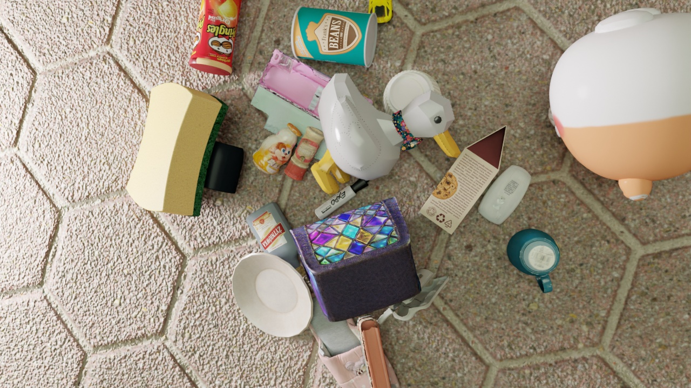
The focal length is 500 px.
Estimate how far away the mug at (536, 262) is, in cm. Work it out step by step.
Endpoints: (543, 231), (543, 292)
Physical size ≈ 10.7 cm
Size in the image = 292 - 231 = 61 px
Depth = focal length * physical size / size in the image = 500 * 10.7 / 61 = 87.7 cm
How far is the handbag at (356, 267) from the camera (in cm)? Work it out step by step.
Endpoints: (308, 277), (411, 243)
Physical size ≈ 19.5 cm
Size in the image = sqrt((411 - 308)^2 + (277 - 243)^2) = 108 px
Depth = focal length * physical size / size in the image = 500 * 19.5 / 108 = 90.3 cm
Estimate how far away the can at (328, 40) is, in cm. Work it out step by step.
Endpoints: (290, 33), (376, 41)
Physical size ≈ 16.6 cm
Size in the image = sqrt((376 - 290)^2 + (41 - 33)^2) = 86 px
Depth = focal length * physical size / size in the image = 500 * 16.6 / 86 = 96.5 cm
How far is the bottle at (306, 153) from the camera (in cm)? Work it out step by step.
Endpoints: (317, 128), (291, 178)
Physical size ≈ 11.1 cm
Size in the image = sqrt((317 - 291)^2 + (178 - 128)^2) = 56 px
Depth = focal length * physical size / size in the image = 500 * 11.1 / 56 = 99.1 cm
